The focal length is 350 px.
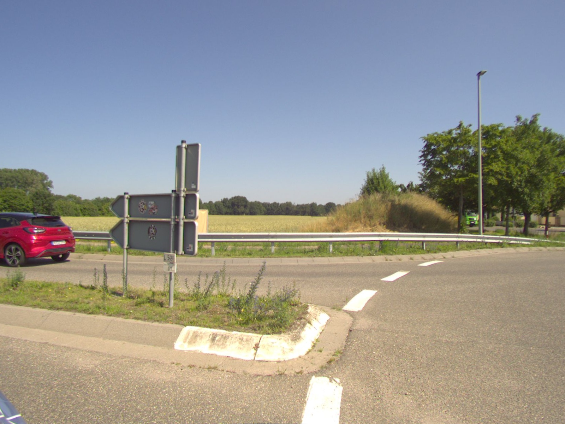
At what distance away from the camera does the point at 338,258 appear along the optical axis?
1133 cm

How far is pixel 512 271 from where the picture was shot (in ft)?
30.8

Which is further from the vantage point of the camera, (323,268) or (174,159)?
(323,268)

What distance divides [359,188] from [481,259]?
33118 mm

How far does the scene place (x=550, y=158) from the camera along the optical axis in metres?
24.3

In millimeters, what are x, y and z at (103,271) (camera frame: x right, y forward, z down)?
(-4843, 9278, 1563)

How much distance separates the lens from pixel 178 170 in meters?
4.74

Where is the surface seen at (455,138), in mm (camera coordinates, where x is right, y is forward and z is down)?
(11085, 23261, -4597)

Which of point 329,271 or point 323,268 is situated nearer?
point 329,271

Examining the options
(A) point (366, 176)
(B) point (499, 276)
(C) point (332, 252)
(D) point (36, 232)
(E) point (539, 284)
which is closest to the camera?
(E) point (539, 284)

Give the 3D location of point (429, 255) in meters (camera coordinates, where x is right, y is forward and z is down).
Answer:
(5.08, 12.53, 1.48)

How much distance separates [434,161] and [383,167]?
62.3ft

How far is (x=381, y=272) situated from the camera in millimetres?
9222

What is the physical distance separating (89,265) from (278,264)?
5744mm

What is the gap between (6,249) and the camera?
9575 mm

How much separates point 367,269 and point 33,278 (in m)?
8.37

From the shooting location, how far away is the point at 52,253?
934cm

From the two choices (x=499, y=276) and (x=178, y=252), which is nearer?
(x=178, y=252)

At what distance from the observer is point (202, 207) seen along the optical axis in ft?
15.4

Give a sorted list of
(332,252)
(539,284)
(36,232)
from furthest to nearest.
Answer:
(332,252), (36,232), (539,284)

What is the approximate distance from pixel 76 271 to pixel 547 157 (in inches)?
1103

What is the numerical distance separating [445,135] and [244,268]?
21469 mm

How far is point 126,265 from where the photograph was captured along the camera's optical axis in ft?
34.7
